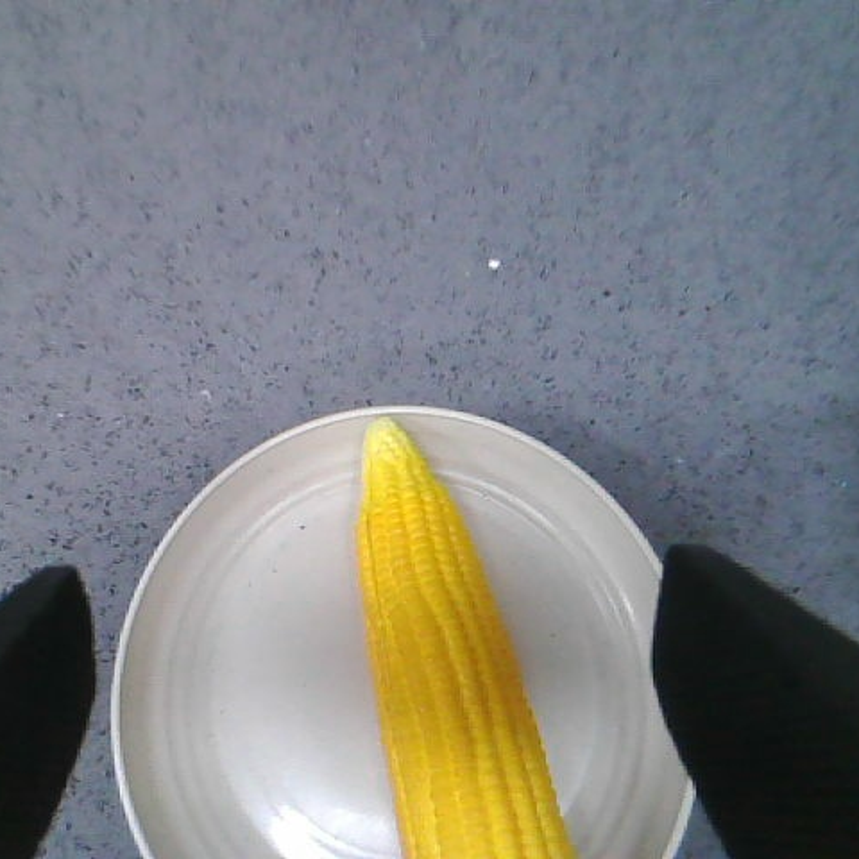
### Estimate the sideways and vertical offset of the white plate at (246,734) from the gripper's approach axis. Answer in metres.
left 0.041, down 0.154

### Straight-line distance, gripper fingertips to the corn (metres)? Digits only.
0.167

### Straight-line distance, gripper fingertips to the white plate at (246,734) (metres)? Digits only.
0.216

